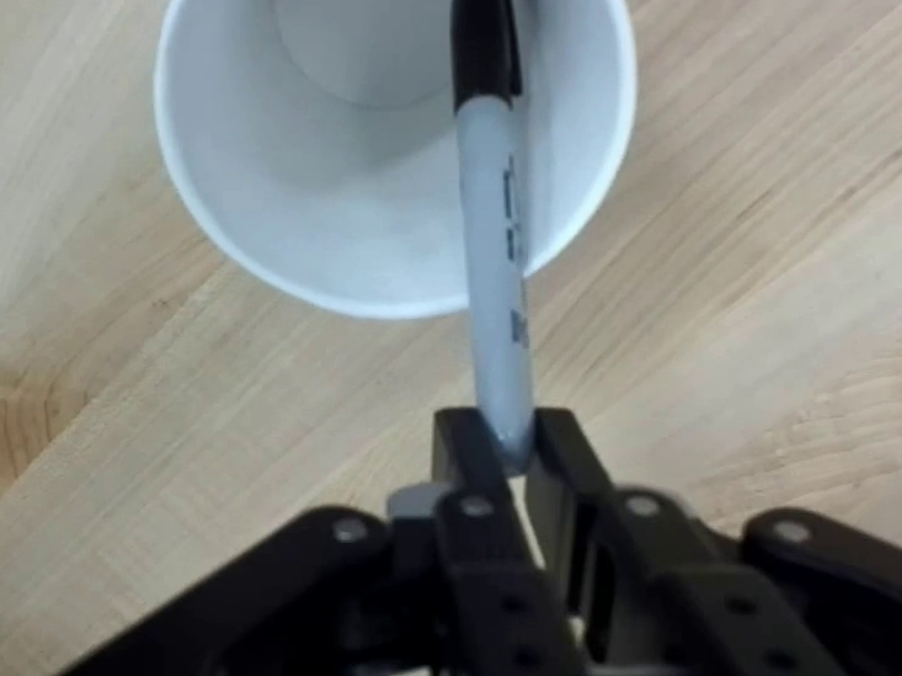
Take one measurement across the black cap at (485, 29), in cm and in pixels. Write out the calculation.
Physical span ≈ 1.3 cm
Endpoints: (450, 33), (515, 27)
Span in the image = √((515 - 450)² + (33 - 27)²) = 65 px
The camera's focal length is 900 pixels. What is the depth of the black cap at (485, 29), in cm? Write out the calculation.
Depth = focal length × physical span / span in the image = 900 × 1.3 / 65 = 18.0 cm
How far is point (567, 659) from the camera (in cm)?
8.9
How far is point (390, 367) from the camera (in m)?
0.31
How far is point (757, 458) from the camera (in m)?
0.31
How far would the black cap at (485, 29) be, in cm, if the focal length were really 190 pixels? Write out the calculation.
Depth = focal length × physical span / span in the image = 190 × 1.3 / 65 = 3.8 cm
